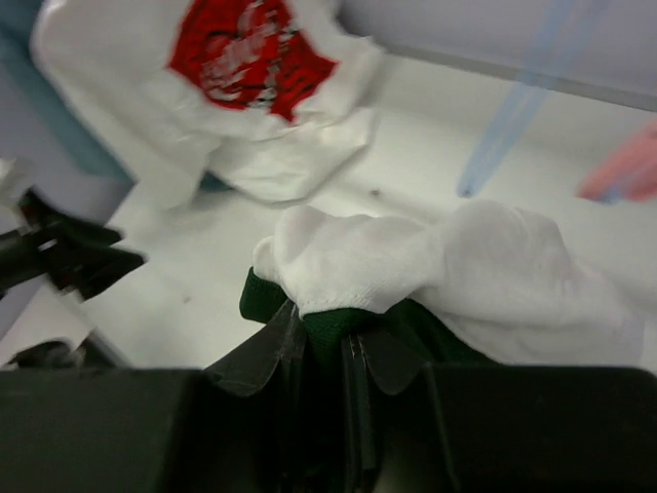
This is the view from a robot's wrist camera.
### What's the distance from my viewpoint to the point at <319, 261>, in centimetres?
13.0 cm

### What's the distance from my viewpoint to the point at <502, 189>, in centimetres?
56.8 cm

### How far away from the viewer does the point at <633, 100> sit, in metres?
0.556 m

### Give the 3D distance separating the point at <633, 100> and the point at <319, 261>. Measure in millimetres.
640 mm

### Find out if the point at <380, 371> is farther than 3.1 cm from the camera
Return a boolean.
true

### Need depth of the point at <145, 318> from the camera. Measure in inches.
27.2 in

